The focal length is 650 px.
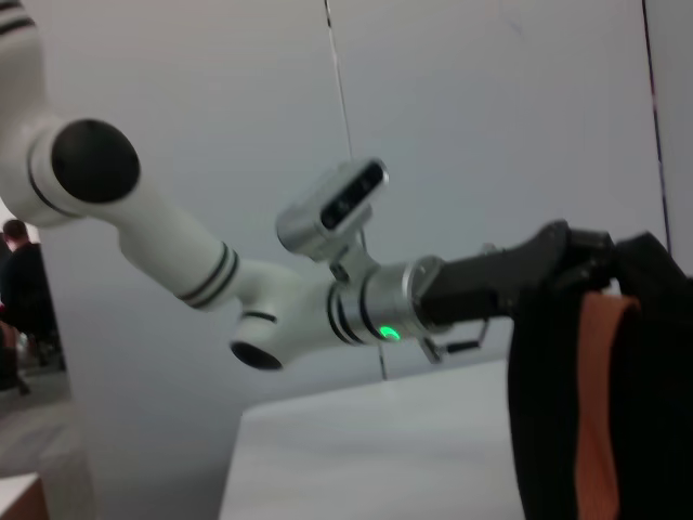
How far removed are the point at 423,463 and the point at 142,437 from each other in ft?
1.349

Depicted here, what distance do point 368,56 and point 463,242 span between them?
0.264 metres

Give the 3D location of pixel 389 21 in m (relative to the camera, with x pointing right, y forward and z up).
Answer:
(0.043, 0.805, 0.294)

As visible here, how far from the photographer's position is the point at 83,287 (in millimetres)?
805

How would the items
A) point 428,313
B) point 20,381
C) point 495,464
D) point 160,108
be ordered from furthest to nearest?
point 20,381 > point 160,108 > point 495,464 > point 428,313

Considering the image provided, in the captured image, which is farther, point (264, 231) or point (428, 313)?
point (264, 231)

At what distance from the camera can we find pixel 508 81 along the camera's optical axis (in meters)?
0.836

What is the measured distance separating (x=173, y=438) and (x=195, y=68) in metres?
0.461

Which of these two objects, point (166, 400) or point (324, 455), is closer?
point (324, 455)

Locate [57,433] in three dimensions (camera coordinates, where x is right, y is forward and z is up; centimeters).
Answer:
(-123.7, 276.9, -72.0)

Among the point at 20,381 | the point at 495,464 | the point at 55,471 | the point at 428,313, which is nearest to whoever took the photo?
the point at 428,313

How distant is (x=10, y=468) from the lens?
245.5 centimetres

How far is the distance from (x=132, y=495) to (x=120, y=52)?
549 millimetres

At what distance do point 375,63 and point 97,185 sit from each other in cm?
46.3

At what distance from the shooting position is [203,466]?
2.800ft

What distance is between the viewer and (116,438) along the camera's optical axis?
83.5 cm

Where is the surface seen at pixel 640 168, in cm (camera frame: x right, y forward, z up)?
(37.9, 87.5, 12.3)

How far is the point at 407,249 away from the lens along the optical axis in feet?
2.788

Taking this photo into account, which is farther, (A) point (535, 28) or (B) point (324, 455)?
(A) point (535, 28)

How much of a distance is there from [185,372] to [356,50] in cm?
45.4

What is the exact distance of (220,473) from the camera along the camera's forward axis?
85.7cm

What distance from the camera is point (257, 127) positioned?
0.803 meters

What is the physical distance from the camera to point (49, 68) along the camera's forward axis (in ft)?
2.504
